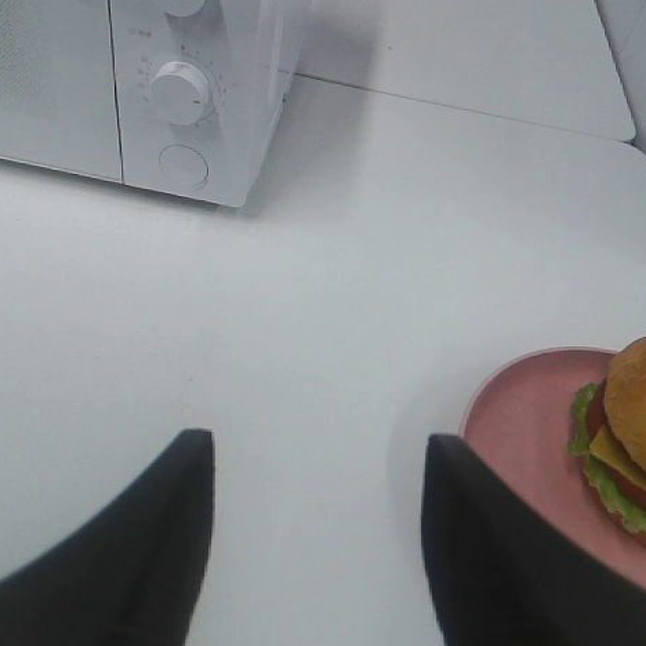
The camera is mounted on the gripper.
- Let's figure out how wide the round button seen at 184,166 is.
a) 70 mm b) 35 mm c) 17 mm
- b
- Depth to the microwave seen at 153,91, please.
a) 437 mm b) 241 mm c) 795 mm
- a
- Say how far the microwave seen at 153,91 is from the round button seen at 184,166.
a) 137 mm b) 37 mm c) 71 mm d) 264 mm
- c
